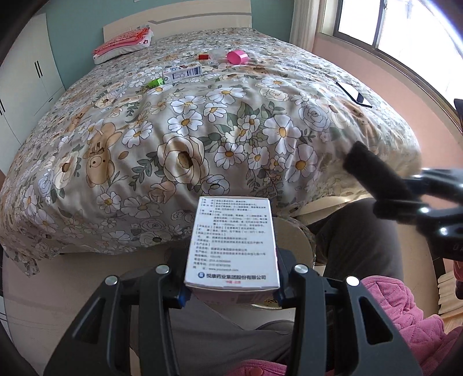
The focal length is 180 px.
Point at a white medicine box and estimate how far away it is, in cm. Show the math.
Pixel: (231, 243)
Opposite edges: (190, 242), (275, 247)
Span in pixels = √((275 − 190)² + (247 − 242)²) = 85 px
Real span ≈ 4.2 cm
Distance = focal length × real span ÷ span in pixels = 180 × 4.2 ÷ 85 = 8.9 cm
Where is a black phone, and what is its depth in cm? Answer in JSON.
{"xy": [354, 94], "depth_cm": 44.4}
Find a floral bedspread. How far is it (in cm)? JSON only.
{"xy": [185, 138], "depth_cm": 27.7}
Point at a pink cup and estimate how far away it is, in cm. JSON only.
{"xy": [237, 56], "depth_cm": 50.3}
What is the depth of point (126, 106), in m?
0.355
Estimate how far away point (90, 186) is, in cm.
24.5
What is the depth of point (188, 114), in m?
0.297
